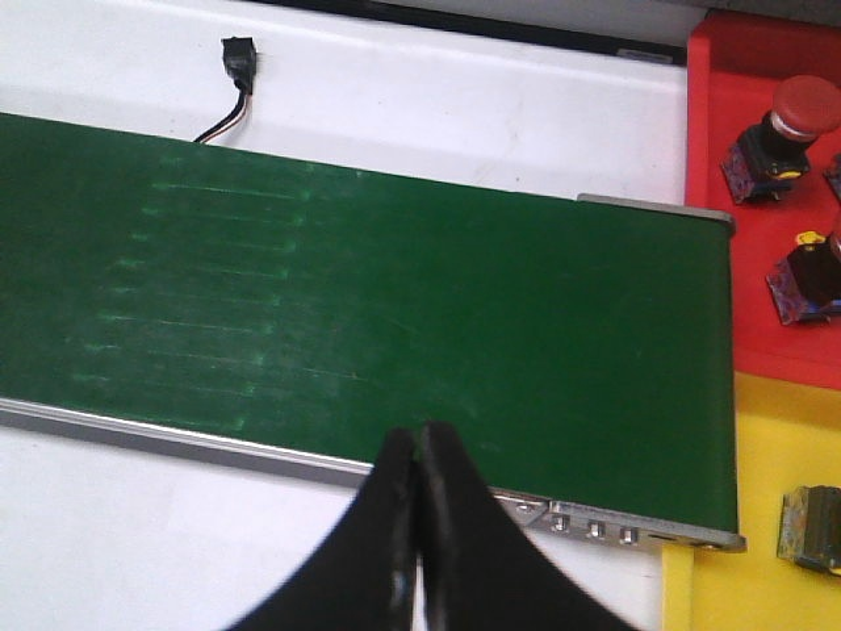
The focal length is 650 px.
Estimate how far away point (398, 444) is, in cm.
10.4
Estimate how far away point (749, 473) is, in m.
0.337
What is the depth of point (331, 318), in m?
0.300
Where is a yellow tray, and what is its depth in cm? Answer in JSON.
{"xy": [762, 498], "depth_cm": 33.2}
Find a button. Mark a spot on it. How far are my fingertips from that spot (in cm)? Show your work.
Where the fingertips would meet: pixel (432, 478), depth: about 11.7 cm
Button: pixel (812, 529), depth: about 29.8 cm
Forward = object depth - fingertip depth = 29.8 - 11.7 = 18.1 cm
Right of the fingertips: about 17.8 cm
Down from the fingertips: about 7.2 cm
Total distance = sqrt(forward^2 + right^2 + down^2) = sqrt(18.1^2 + 17.8^2 + 7.2^2) = 26.4 cm
